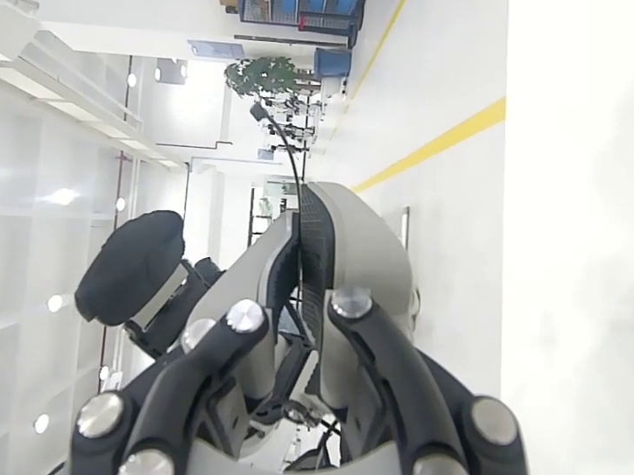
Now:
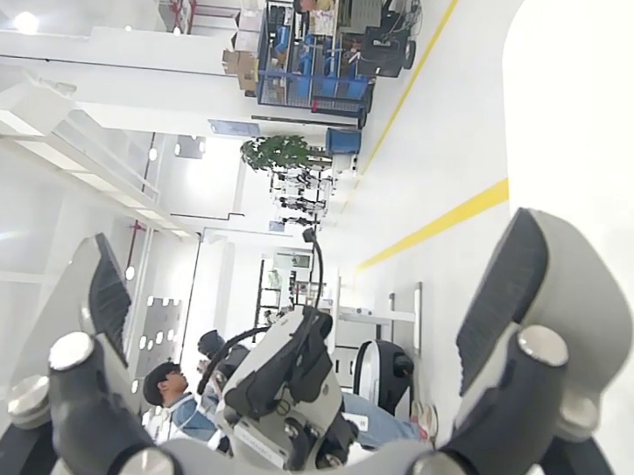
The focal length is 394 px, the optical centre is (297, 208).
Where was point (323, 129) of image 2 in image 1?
[311, 50]
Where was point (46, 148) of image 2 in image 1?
[16, 74]
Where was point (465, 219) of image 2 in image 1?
[456, 143]
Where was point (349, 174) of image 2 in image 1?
[339, 98]
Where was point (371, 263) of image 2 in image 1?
[360, 189]
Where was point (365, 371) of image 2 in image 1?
hidden
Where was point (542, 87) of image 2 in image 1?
out of view
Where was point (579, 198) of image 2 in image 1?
[587, 123]
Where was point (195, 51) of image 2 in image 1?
out of view
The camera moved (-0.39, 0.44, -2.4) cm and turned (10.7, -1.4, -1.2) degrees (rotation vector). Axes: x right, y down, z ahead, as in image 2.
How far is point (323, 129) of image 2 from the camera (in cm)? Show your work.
In image 1: (311, 50)
Lens distortion: small
Without the rotation = (311, 50) rotated by (-10.7, 1.4, 1.2) degrees = (322, 131)
Parallax in y = 131 - 129 = 2 px, too small to triangulate
Depth by eye ≈ 538.2 cm
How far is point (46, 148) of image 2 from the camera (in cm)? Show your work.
In image 1: (16, 74)
Lens distortion: small
Without the rotation = (16, 74) rotated by (-10.7, 1.4, 1.2) degrees = (44, 148)
Parallax in x = 44 - 46 = -2 px, too small to triangulate
Depth by eye ≈ 488.1 cm
